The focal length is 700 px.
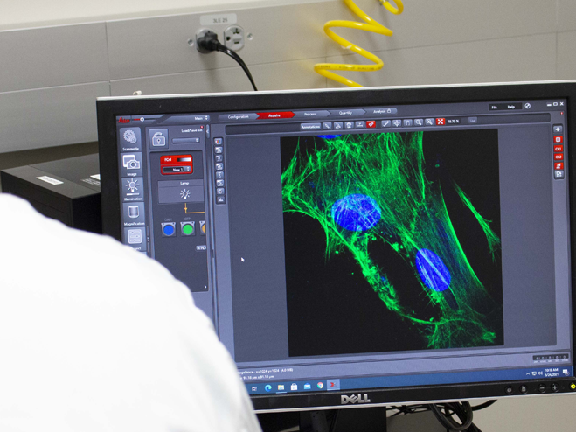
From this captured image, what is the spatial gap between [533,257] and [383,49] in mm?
856

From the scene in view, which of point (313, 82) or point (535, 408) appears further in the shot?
point (535, 408)

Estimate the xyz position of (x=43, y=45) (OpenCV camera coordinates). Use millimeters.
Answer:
(-479, -334, 1350)

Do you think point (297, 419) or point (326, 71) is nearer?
point (297, 419)

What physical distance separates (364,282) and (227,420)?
41 cm

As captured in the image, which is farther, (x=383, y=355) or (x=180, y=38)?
(x=180, y=38)

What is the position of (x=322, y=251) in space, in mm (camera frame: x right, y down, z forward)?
(42, 43, 851)

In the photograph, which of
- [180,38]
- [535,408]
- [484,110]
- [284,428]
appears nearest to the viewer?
[484,110]

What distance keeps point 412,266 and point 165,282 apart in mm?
455

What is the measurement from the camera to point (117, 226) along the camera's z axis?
84cm

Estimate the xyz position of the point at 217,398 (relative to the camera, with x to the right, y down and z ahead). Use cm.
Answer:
(-5, 12, 47)

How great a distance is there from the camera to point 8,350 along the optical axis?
1.22 ft

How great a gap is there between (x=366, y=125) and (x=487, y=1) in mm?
987

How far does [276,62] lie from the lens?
153 centimetres

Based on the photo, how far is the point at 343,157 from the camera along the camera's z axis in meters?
0.84

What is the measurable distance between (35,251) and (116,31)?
3.57 ft

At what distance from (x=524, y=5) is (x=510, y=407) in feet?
3.39

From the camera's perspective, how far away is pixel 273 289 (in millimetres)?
849

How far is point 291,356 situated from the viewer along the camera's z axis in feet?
2.79

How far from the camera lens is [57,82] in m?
1.38

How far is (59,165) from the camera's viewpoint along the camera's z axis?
41.7 inches

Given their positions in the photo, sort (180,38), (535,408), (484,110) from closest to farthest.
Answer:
(484,110)
(180,38)
(535,408)

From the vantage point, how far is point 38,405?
1.22 feet
